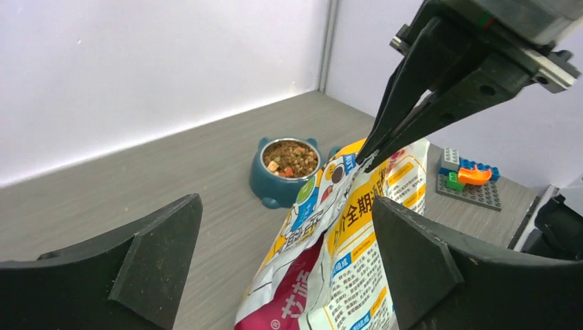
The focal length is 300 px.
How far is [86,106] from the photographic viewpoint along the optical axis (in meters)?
0.616

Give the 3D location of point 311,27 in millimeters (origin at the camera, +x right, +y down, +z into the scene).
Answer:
(65, -443, 949)

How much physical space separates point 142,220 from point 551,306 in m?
0.115

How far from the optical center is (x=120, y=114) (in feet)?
2.193

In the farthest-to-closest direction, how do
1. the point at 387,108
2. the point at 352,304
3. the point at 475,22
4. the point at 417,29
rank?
the point at 352,304
the point at 387,108
the point at 417,29
the point at 475,22

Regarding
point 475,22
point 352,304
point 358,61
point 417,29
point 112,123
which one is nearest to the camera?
point 475,22

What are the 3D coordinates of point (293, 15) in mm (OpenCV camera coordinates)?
(8, -447, 879)

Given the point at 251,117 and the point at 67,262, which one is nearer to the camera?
the point at 67,262

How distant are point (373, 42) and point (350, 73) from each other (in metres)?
0.128

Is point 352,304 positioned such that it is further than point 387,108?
Yes

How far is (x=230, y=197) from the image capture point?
581mm

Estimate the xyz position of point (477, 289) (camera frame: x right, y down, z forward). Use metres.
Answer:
(0.043, 0.028, 0.067)

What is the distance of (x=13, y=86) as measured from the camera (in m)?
0.526

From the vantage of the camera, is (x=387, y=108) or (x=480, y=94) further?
(x=387, y=108)

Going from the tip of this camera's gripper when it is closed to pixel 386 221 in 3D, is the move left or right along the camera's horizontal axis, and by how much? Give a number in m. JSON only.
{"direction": "right", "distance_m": 0.045}

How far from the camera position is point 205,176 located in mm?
628

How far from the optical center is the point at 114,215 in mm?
520

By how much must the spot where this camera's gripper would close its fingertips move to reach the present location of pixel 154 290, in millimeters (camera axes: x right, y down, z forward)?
(-43, 23, -50)

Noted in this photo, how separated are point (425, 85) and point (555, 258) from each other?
46.2 centimetres

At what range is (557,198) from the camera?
16.75 inches

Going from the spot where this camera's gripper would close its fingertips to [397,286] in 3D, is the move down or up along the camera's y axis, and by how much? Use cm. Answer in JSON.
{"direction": "down", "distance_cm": 2.9}

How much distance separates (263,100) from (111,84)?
42.9 cm

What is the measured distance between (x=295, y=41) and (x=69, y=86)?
61.8 centimetres

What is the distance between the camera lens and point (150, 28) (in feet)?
2.081

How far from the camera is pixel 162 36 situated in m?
0.657

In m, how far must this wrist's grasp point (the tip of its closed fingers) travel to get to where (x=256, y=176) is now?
0.433

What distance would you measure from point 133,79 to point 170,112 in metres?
0.117
